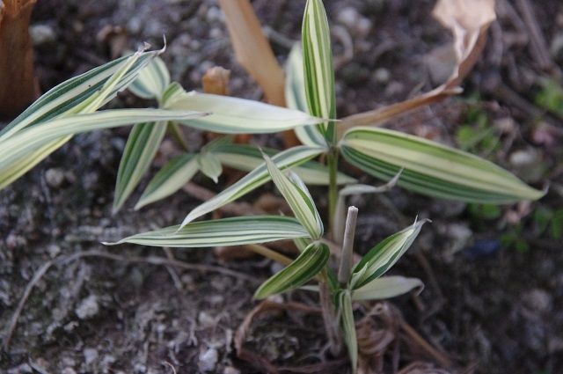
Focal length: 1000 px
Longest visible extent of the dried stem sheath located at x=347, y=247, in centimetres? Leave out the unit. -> 3.0
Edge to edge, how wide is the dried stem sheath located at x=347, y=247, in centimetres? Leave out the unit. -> 0.4
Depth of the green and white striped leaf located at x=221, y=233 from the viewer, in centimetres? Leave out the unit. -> 38.0
